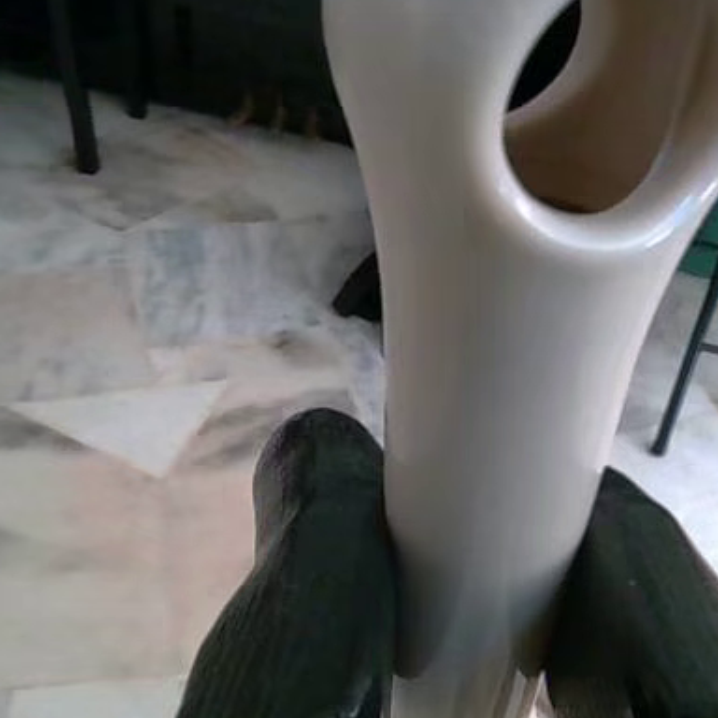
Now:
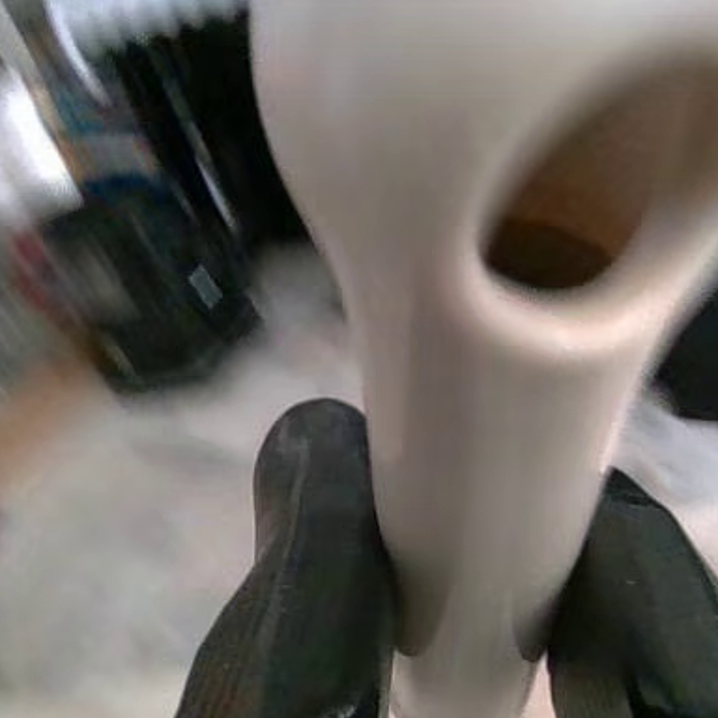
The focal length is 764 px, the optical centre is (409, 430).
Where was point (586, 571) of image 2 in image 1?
on the gripper
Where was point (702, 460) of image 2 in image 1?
hidden
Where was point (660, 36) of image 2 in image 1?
out of view
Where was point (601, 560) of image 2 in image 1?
on the gripper
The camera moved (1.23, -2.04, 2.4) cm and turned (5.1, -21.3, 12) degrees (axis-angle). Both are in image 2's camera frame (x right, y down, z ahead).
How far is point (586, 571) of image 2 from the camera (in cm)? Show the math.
In image 1: it moves with the camera, so can't triangulate
Depth ~ 7.4 cm
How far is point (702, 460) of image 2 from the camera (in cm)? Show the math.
In image 1: hidden, so can't triangulate
Depth ~ 101.7 cm
